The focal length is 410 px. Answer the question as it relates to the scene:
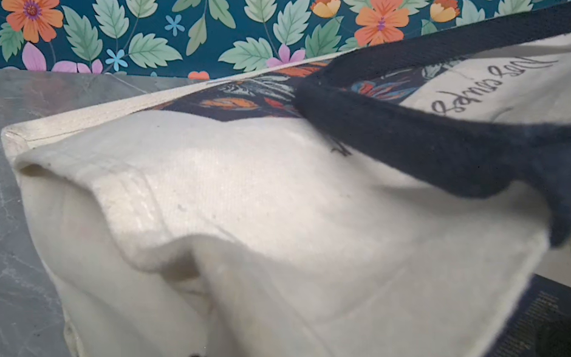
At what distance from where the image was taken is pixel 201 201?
4.08 inches

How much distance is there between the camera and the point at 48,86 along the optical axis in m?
0.496

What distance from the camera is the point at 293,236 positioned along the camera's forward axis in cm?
9.8

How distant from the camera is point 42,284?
0.268 metres

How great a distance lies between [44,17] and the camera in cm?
51.6

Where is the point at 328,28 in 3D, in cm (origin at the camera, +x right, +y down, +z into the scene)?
(5.4, -19.5, 56.7)

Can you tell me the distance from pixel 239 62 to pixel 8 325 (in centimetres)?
43.0

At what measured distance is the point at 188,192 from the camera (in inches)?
4.10

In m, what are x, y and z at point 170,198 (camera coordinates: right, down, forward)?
(-0.031, 0.005, 0.103)

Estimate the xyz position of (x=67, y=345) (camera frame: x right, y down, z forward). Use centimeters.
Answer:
(-13.4, 9.5, 23.8)

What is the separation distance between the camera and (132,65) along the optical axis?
565 mm

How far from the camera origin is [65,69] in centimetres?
55.8

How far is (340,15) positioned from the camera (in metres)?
0.559
